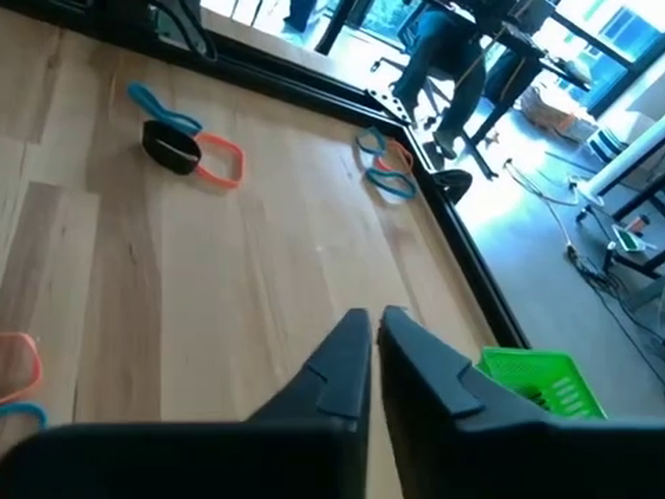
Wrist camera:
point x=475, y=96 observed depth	2.83 metres
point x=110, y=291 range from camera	0.28 metres
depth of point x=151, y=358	0.27 metres
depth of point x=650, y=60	4.32 metres
